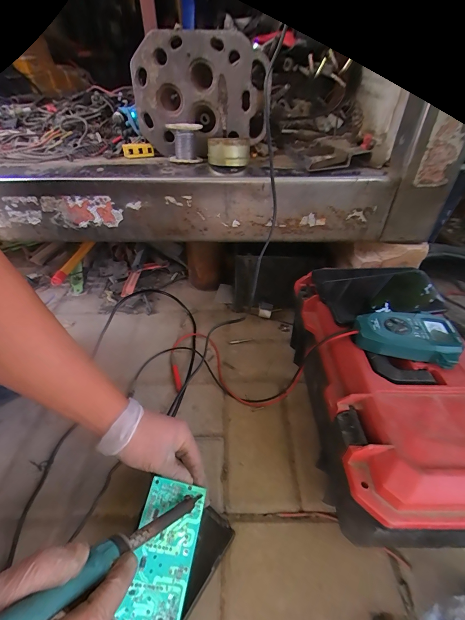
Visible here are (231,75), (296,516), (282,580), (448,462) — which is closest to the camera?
(448,462)

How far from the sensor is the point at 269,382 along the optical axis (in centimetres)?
51.2

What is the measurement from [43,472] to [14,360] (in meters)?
0.24

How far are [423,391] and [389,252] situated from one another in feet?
0.92

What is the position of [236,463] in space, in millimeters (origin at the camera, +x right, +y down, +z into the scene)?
(5, 217, 409)

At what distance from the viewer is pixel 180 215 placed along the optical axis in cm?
45.6

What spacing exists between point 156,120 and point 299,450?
0.55 m

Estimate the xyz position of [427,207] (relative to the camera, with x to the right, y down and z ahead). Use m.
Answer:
(0.331, -0.174, 0.490)

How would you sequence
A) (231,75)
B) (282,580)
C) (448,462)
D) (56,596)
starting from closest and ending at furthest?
(56,596), (448,462), (282,580), (231,75)

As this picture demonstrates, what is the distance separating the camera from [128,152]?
47.8 centimetres

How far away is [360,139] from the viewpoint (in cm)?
50.3

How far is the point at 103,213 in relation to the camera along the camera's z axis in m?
0.46

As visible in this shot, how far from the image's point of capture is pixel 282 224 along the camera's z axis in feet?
1.52

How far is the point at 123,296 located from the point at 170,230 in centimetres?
28.8

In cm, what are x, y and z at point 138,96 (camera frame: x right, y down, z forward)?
(-14.4, -32.7, 44.2)

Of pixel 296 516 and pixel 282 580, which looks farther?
pixel 296 516

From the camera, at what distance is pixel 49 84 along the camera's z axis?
0.96m

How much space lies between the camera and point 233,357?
563 mm

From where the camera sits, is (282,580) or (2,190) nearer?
(282,580)

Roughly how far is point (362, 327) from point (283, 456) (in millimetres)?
225

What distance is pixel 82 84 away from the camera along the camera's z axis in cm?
111.3

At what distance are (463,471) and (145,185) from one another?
1.612 feet

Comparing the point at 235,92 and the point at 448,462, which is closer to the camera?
the point at 448,462
